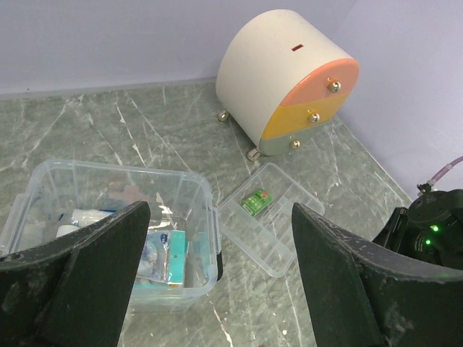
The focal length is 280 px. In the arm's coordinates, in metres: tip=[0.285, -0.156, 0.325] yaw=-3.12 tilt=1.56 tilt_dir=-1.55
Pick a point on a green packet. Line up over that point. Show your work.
Green packet: at (256, 202)
Where the gripper would land: (159, 329)
Offset right in the picture ~ 0.138 m
Offset up in the picture ~ 0.220 m
Picture right, in the arm's axes = (cos(yaw), sin(yaw)) = (cos(-3.12), sin(-3.12)) = (-1.000, -0.022)
Picture up, in the arm's axes = (-sin(yaw), cos(yaw)) = (0.022, -1.000)
Move = offset right * picture right + offset up * picture up = 0.138 * (-1.000, -0.022) + 0.220 * (0.022, -1.000) = (-0.133, -0.223) m
New position = tip + move = (0.285, -0.156) + (-0.133, -0.223) = (0.152, -0.379) m
Distance to move = sqrt((-0.133)**2 + (-0.223)**2) = 0.260 m
Lined up before moving (within 0.02 m)? 0.260 >= 0.02, so no
